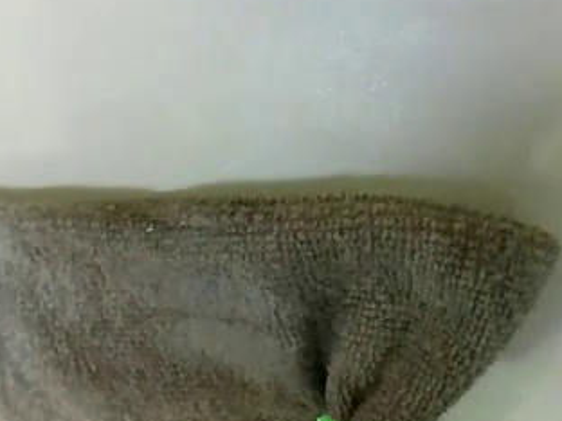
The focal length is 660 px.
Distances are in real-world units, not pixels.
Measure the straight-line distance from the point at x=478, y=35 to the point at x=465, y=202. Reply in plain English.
Straight line: 3.3 centimeters.
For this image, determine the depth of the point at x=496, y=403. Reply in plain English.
Maybe 14.2 centimeters.
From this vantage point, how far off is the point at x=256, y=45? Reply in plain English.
About 12.7 centimeters.
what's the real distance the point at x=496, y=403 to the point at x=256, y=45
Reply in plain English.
I'd say 9.5 centimeters.
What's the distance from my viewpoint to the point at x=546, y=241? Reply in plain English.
Looks like 12.2 centimeters.
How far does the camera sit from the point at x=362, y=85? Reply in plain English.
Roughly 12.4 centimeters from the viewpoint.
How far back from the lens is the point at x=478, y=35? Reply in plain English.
Roughly 11.5 centimeters from the viewpoint.
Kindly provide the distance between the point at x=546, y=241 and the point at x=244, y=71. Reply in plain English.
Straight line: 6.8 centimeters.
